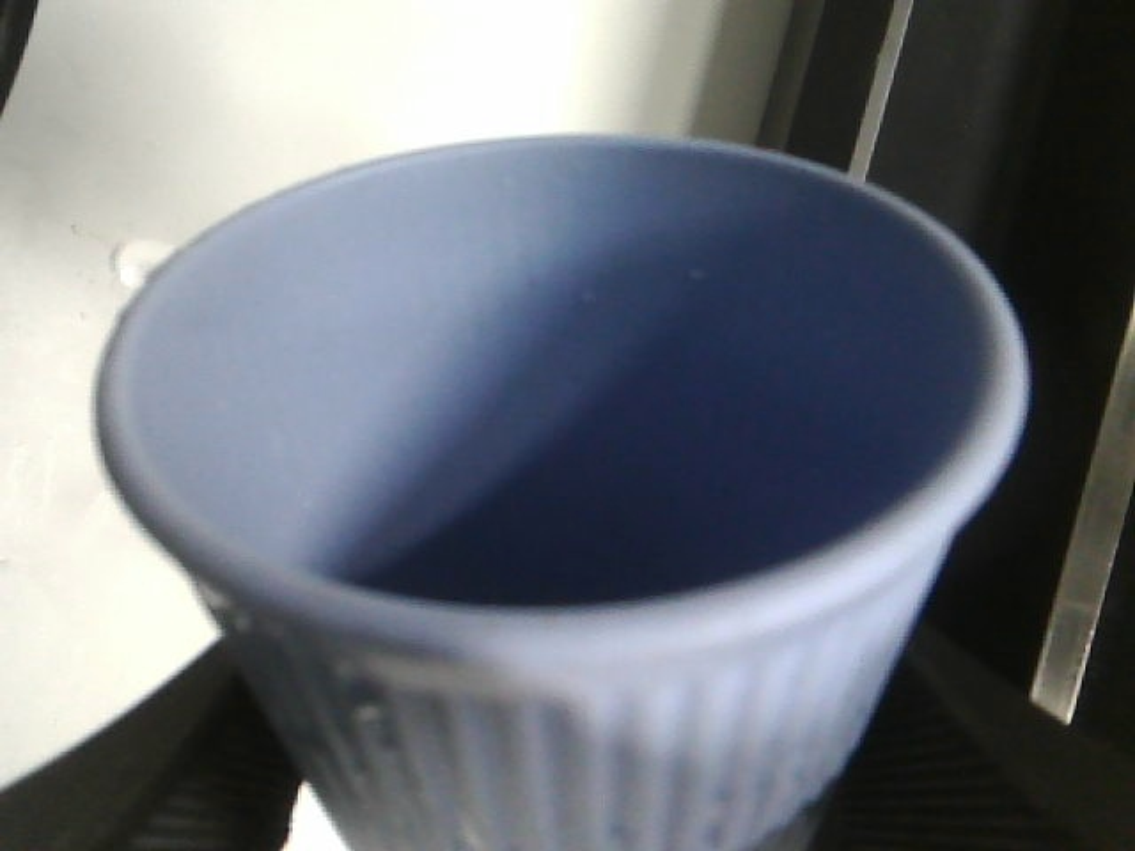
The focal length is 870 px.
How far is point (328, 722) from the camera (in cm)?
6.6
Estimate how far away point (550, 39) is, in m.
0.360
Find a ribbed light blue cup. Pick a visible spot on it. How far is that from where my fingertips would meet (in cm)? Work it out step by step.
Where the fingertips would meet: at (579, 642), depth ~ 11.7 cm
Ribbed light blue cup: at (561, 461), depth ~ 13.1 cm
Ahead = object depth - fingertip depth = 13.1 - 11.7 = 1.4 cm
Right of the fingertips ~ -0.3 cm
Down from the fingertips ~ -2.3 cm
Distance = sqrt(ahead**2 + right**2 + down**2) = sqrt(1.4**2 + (-0.3)**2 + (-2.3)**2) = 2.7 cm
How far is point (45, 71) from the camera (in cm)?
33.8
